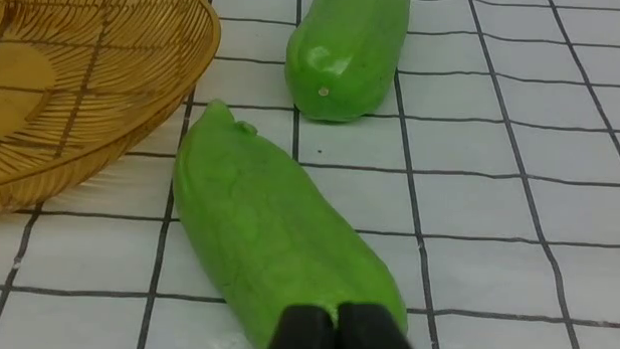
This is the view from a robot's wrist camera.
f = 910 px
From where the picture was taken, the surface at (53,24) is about 18 inches away.
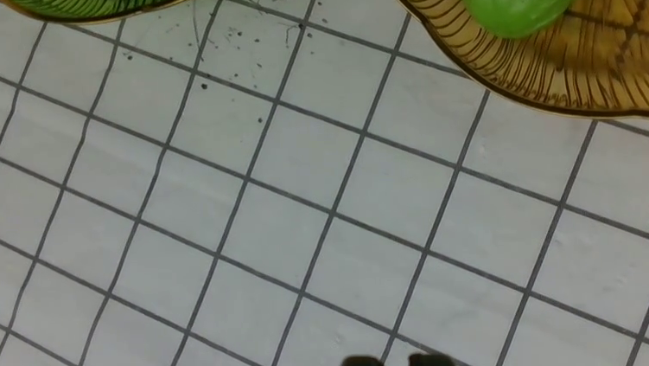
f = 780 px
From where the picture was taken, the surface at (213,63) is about 16 inches away.
